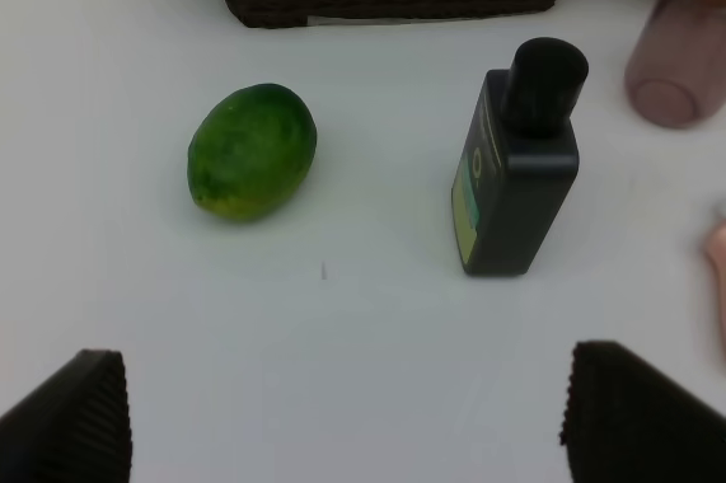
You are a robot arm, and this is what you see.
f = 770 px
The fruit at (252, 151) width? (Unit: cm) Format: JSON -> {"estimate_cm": 6.3}
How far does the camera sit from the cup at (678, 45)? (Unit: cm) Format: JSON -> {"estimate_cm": 45.5}
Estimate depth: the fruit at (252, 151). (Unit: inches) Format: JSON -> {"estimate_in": 15.4}
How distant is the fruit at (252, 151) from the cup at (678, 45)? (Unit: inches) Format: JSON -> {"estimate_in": 10.2}
